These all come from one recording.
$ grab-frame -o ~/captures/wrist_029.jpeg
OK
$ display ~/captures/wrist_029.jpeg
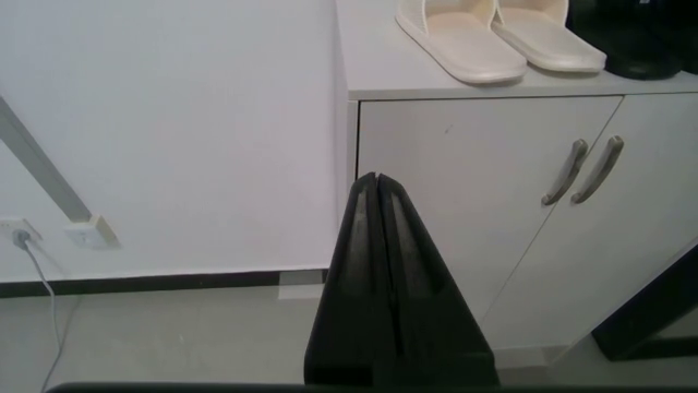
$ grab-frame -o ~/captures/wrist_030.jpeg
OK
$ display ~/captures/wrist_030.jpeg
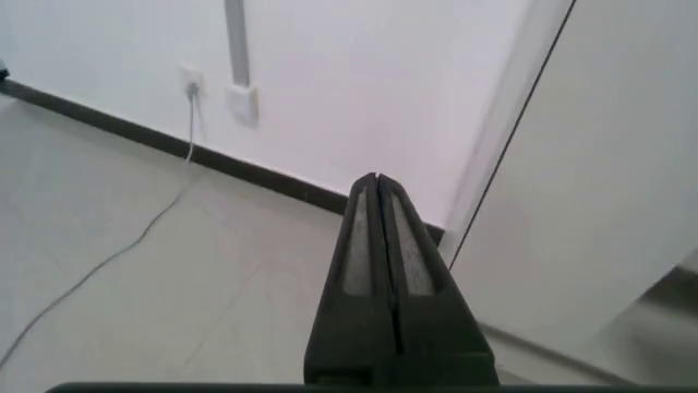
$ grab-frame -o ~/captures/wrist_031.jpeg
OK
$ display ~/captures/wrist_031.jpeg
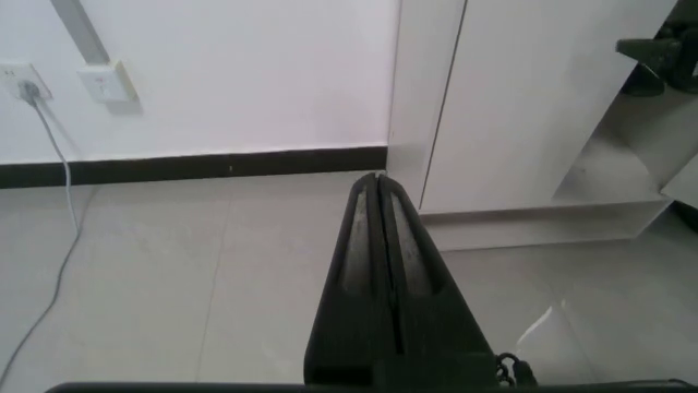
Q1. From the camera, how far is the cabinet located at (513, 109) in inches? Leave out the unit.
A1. 16.9

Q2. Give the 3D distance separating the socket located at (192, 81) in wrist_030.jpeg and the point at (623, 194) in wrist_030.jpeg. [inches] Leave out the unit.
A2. 31.9

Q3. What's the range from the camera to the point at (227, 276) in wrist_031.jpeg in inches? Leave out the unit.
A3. 24.6

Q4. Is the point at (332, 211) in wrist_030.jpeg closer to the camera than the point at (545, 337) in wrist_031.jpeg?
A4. No

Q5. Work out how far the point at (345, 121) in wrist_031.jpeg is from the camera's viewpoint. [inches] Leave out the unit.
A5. 27.8

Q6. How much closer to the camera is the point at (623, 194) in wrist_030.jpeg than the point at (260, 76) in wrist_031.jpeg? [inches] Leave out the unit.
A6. 10.6

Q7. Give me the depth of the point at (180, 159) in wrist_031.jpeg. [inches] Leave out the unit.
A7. 28.5

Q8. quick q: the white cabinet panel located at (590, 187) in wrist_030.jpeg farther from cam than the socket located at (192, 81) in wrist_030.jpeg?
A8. No

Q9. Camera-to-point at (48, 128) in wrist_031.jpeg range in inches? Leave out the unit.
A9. 25.4

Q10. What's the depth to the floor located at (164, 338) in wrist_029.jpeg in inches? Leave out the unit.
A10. 31.7

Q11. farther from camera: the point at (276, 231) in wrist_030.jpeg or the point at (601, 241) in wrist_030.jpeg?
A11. point at (276, 231) in wrist_030.jpeg

